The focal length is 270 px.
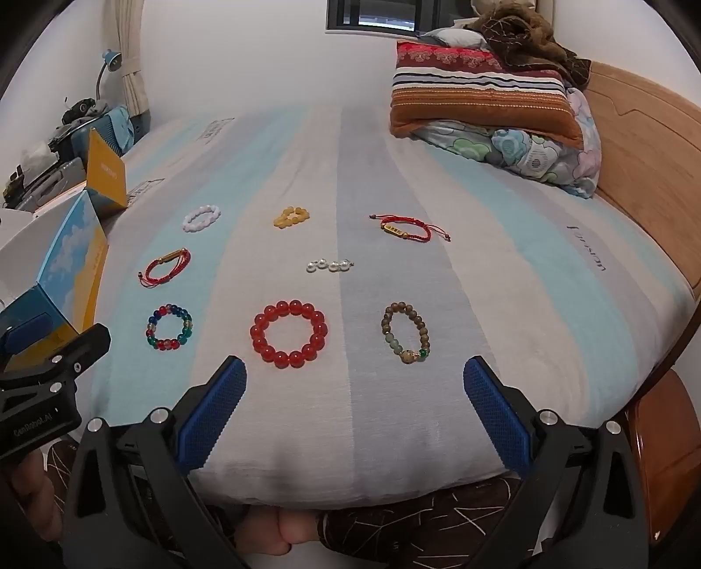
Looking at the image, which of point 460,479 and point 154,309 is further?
point 154,309

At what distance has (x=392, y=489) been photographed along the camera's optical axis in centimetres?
17.2

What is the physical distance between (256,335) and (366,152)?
2.013 ft

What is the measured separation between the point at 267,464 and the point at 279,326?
0.131 metres

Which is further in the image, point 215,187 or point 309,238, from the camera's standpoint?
point 215,187

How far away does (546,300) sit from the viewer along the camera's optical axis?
298mm

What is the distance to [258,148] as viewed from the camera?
683 mm

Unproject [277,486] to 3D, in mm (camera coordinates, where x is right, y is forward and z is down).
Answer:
(-63, 163, 159)

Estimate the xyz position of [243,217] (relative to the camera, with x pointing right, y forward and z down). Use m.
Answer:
(-0.177, 0.386, -0.107)

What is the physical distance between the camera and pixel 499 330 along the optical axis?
0.263 meters

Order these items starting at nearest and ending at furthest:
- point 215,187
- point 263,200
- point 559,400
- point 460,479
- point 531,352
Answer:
point 460,479, point 559,400, point 531,352, point 263,200, point 215,187

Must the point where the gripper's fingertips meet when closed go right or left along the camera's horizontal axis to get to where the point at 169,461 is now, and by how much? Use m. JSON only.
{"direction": "left", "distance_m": 0.048}

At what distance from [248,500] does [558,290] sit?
0.447m

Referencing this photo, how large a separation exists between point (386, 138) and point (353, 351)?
2.604 feet

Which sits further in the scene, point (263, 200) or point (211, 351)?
point (263, 200)

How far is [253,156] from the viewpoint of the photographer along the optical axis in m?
0.629

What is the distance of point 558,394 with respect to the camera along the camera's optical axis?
0.678 feet

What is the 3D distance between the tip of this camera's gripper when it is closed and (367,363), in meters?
0.110

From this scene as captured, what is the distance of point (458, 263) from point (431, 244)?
49mm

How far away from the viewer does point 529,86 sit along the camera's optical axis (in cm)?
53.8

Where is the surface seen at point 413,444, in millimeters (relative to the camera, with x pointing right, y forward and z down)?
(45, 186, 127)

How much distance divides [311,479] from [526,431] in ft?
0.573

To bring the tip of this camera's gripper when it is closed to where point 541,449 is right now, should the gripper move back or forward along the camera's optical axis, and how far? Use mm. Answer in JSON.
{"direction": "back", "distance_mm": 79}

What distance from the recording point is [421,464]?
178 millimetres

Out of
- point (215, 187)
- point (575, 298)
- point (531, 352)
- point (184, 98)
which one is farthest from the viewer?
point (184, 98)

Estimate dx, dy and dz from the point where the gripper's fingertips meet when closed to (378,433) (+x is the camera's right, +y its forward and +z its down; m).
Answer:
(0.016, 0.062, 0.081)

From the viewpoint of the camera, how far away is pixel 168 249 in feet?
1.055
